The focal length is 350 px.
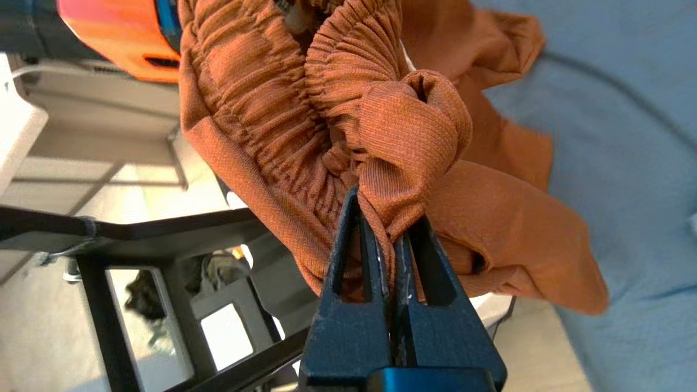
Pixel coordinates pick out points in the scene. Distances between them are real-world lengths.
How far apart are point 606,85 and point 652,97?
0.132 ft

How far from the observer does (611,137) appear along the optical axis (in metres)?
0.365

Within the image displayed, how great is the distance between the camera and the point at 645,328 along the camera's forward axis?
37.2cm

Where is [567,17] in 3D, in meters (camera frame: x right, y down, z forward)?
(0.236, -0.196, 0.374)

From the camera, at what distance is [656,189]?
1.164 ft

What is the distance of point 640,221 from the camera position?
14.29 inches

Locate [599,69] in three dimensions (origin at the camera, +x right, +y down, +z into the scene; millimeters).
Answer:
(259, -134, 358)

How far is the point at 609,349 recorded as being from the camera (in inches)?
15.62

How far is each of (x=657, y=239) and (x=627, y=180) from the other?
2.61 inches

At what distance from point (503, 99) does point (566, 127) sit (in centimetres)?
8.3

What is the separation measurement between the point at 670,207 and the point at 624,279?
0.285ft

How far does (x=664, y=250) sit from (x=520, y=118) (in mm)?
202

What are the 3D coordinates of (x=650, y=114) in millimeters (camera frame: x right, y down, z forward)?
(299, -83, 342)

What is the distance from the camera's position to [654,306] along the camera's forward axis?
1.194 ft

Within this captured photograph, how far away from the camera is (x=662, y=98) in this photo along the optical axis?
336 millimetres

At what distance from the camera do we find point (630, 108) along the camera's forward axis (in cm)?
34.9

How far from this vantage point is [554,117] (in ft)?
1.270
